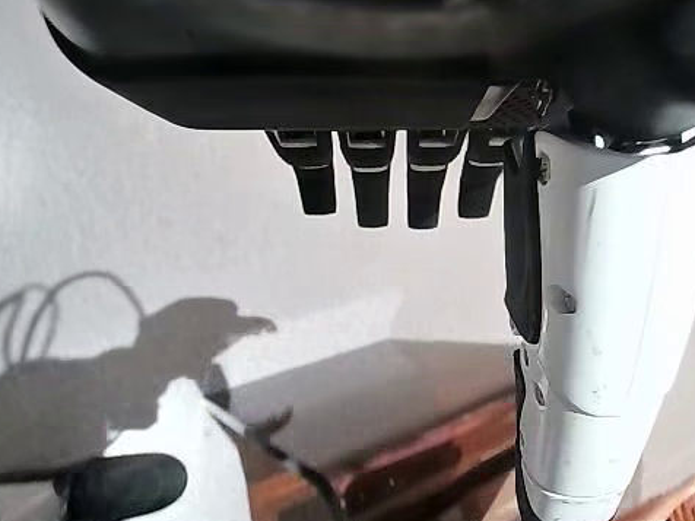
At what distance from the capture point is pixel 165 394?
56.4 cm

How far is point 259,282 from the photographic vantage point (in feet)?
2.073

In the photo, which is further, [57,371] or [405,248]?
[405,248]

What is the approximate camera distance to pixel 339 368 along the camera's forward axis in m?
0.650

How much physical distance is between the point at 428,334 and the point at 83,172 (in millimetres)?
499

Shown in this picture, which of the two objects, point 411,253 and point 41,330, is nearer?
point 41,330

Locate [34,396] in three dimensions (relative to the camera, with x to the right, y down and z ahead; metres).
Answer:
(-0.317, 0.139, 0.521)

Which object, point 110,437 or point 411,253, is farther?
point 411,253

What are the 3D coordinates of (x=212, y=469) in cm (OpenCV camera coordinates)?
(-15.4, 24.1, 56.7)

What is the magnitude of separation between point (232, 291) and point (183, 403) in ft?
0.464

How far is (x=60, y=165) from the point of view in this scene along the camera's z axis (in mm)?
575

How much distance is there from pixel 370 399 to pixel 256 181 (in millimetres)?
339

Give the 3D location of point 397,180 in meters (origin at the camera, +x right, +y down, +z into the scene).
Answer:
(0.082, -0.130, 0.756)

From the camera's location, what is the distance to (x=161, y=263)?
1.940 ft

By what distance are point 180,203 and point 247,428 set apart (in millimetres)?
289

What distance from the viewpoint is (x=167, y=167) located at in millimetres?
620

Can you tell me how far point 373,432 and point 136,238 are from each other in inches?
15.38

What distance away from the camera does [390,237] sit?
0.729m

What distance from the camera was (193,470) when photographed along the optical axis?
0.561 metres

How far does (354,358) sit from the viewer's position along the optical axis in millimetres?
662

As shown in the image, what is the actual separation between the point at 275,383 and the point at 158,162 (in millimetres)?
313
